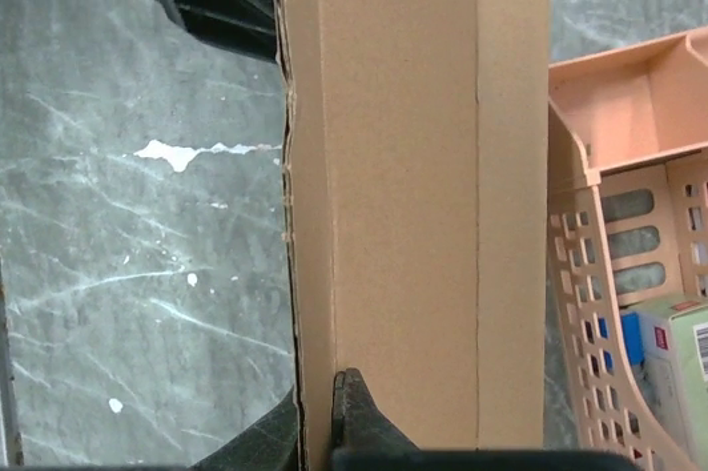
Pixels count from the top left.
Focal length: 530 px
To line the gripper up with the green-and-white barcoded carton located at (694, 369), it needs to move 7 inches right.
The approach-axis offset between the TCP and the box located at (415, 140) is 3 inches.
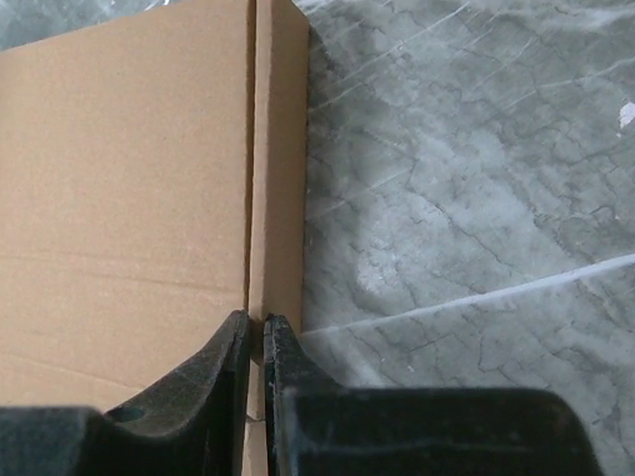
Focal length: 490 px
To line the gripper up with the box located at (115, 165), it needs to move 2 inches left.
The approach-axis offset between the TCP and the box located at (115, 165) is 2 inches.
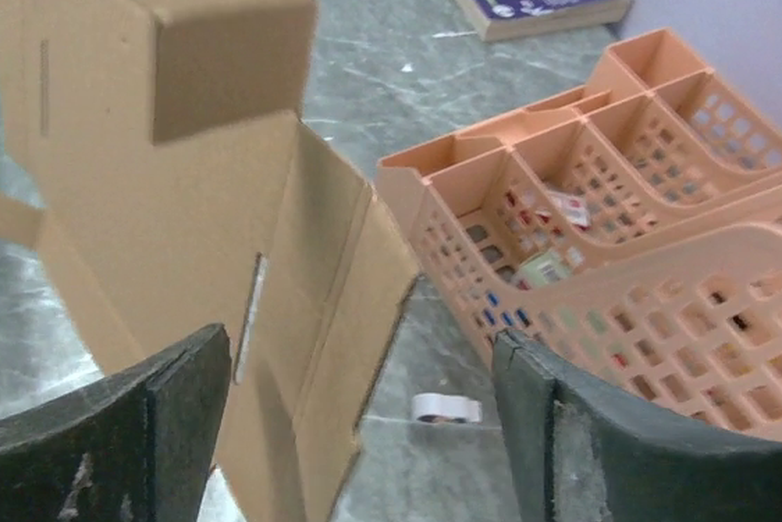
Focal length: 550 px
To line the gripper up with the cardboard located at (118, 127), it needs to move 4 inches left.
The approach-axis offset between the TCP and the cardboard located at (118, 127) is 4 inches.
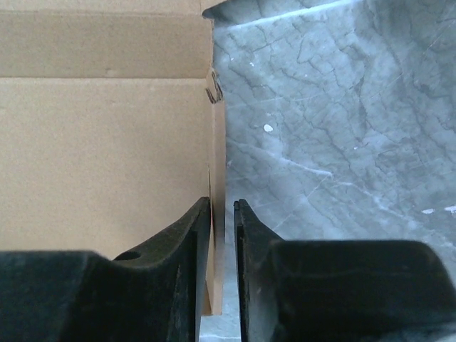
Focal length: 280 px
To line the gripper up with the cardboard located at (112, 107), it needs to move 2 inches left.
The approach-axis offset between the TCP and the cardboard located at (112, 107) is 1 inch.
